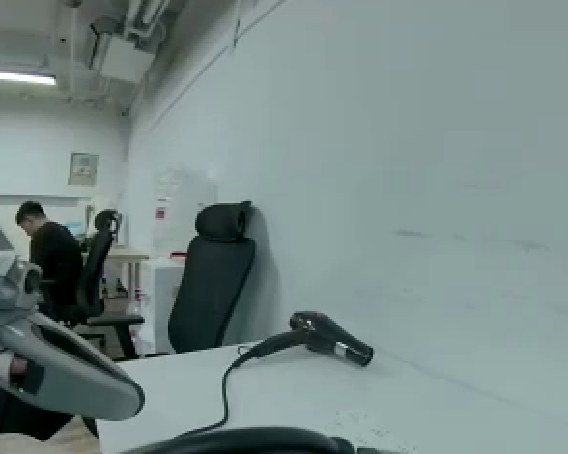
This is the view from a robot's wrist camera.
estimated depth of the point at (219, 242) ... 1.23 m
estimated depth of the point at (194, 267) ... 1.30 m
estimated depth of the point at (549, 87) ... 0.42 m
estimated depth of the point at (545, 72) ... 0.43 m
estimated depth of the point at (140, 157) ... 3.91 m
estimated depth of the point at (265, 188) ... 1.18 m
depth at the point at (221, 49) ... 1.92 m
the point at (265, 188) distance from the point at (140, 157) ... 3.38 m
